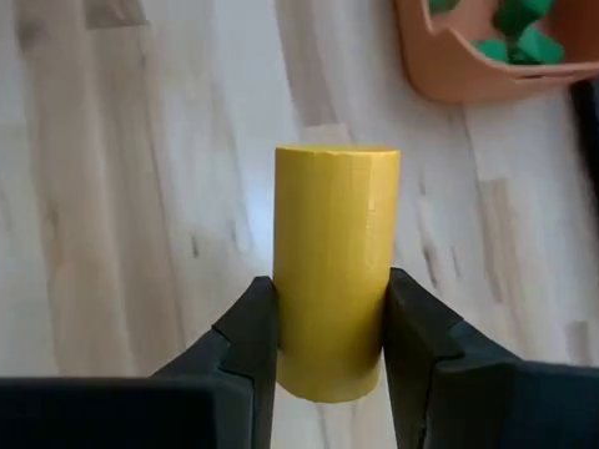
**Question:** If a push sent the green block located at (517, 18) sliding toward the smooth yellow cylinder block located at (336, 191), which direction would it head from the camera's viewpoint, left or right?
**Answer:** Left

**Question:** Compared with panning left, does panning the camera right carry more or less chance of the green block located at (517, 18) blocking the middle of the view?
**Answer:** More

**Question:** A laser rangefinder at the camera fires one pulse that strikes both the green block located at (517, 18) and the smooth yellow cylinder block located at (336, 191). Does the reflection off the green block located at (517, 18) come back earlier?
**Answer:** No

